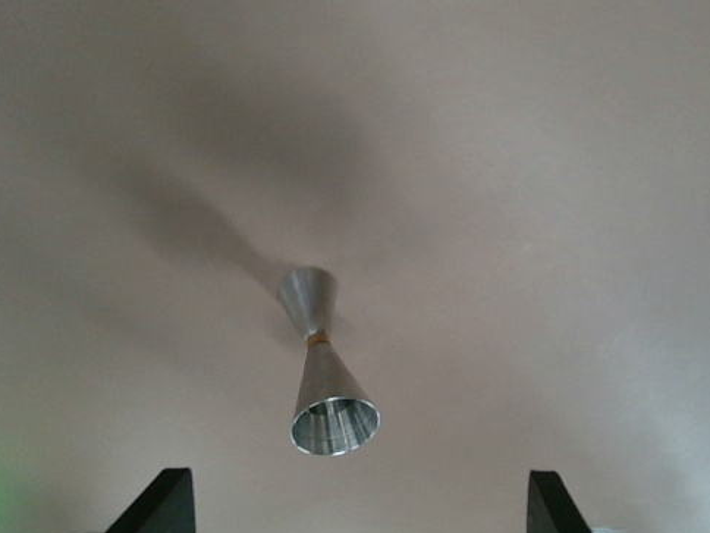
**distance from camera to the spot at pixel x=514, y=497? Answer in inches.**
24.6 in.

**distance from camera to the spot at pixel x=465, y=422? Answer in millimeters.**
516 mm.

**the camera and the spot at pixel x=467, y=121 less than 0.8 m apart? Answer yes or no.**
Yes.

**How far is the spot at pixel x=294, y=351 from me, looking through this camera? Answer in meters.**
0.420 m.

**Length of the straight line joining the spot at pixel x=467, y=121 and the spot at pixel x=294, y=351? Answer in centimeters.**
20.4 cm.

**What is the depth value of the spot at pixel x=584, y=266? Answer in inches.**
16.7 in.

